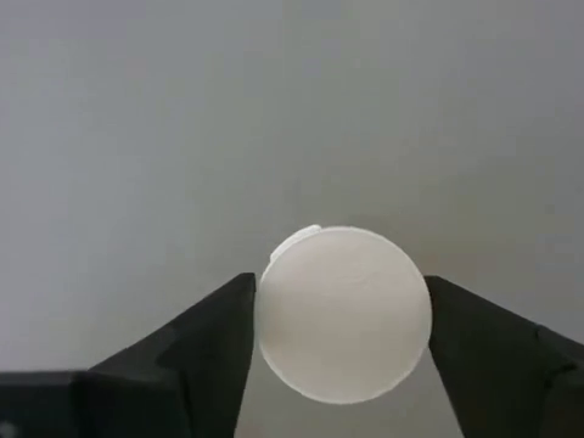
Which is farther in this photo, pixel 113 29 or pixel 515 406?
pixel 113 29

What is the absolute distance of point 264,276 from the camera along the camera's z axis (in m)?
0.101

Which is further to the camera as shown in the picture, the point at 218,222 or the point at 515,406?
the point at 218,222

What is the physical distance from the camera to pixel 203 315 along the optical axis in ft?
0.260

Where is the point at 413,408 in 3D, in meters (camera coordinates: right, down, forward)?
(0.051, 0.080, 0.163)

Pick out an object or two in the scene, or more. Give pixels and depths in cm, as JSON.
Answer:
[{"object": "white cap", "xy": [341, 313], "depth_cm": 9.9}]

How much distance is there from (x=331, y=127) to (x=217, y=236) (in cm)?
6.7

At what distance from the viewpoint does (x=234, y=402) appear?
8.5cm

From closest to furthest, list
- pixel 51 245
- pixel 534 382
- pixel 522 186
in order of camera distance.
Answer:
pixel 534 382 < pixel 522 186 < pixel 51 245

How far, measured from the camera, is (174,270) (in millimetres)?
172

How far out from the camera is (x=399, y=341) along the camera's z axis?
97mm

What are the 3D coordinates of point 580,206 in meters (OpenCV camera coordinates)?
(0.117, -0.005, 0.155)

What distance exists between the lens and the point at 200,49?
16.8cm

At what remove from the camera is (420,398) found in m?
0.163

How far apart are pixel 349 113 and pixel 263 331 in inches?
3.95

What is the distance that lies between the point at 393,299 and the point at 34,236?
16.2cm

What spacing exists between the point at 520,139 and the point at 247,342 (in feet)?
0.445

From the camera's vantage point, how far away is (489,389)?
7.3cm
